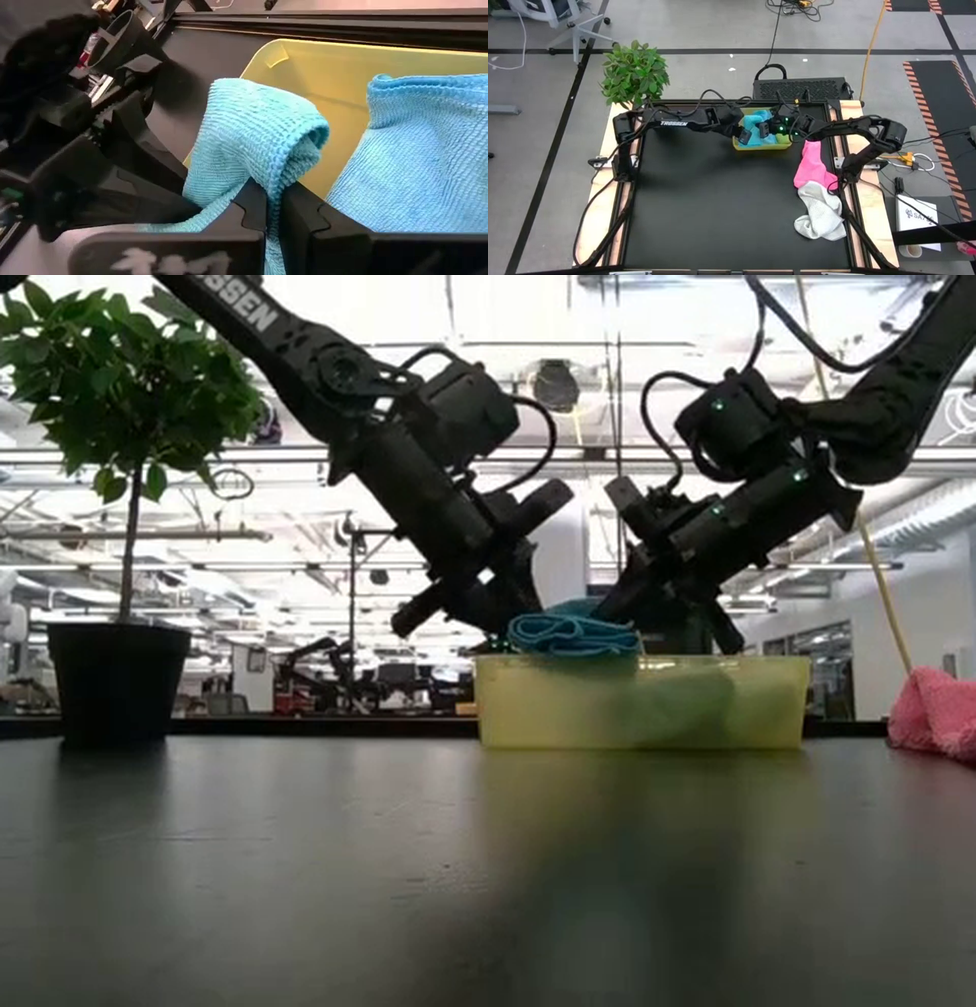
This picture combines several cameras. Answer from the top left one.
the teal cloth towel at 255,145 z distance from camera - 3.7 inches
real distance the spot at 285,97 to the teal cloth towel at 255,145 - 1.0 inches
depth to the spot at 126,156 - 6.2 inches
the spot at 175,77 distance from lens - 16.5 inches
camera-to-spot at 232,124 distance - 4.3 inches
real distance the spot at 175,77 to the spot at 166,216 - 12.6 inches
